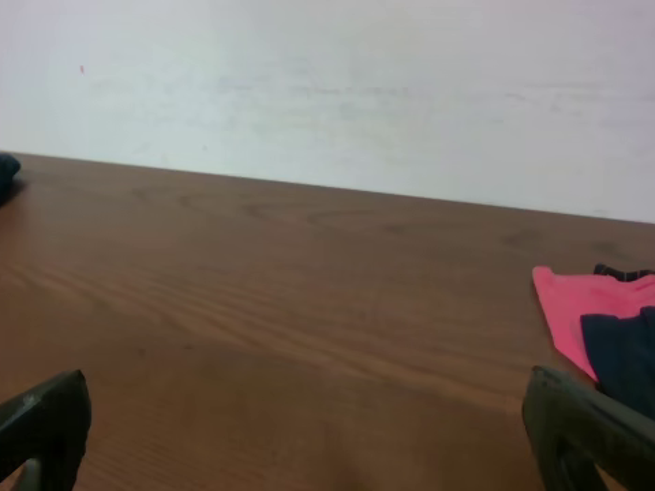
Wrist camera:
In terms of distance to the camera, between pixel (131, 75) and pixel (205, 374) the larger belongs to pixel (131, 75).
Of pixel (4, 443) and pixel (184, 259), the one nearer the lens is pixel (4, 443).
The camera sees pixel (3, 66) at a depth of 0.776 m.
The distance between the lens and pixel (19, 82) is 0.781 m.
